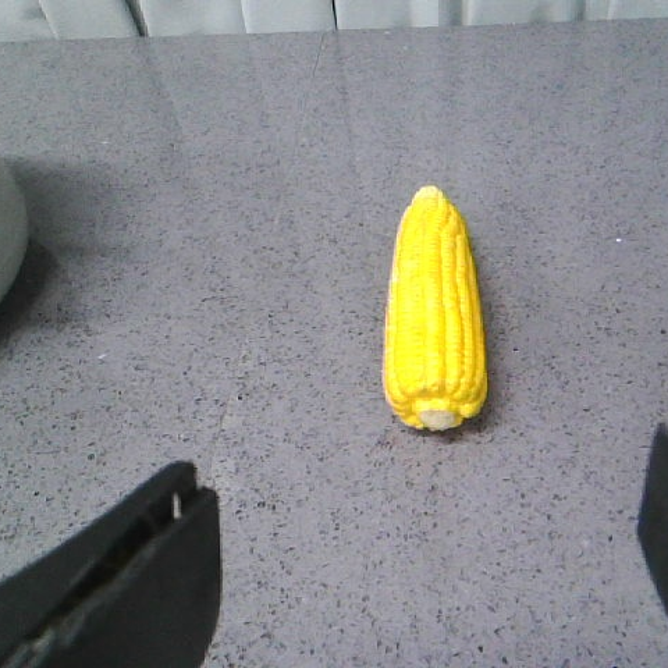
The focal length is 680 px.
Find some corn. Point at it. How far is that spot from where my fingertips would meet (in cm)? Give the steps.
Where the fingertips would meet: at (429, 505), depth ≈ 11.7 cm
Corn: at (436, 369), depth ≈ 31.8 cm
Forward = object depth − fingertip depth = 31.8 − 11.7 = 20.1 cm
Right of the fingertips ≈ 0.8 cm
Down from the fingertips ≈ -0.8 cm
Total distance = √(forward² + right² + down²) = √(20.1² + 0.8² + (-0.8)²) = 20.1 cm
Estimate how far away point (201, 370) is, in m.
0.38
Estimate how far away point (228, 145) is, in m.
0.55
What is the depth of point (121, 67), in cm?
64.8
